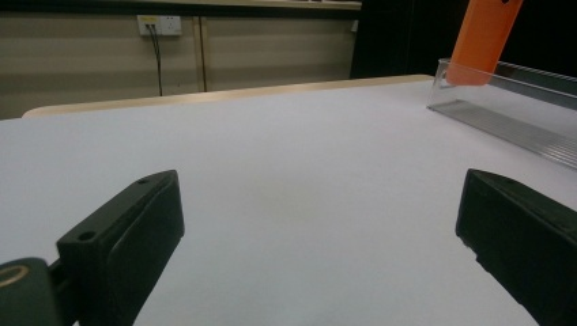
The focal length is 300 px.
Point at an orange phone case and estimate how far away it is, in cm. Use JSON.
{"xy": [491, 14], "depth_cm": 39.3}
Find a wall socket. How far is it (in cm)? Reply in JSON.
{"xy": [166, 23], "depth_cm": 127.6}
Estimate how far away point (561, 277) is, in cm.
6.1
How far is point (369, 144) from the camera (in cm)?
34.3
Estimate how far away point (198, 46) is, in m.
1.411
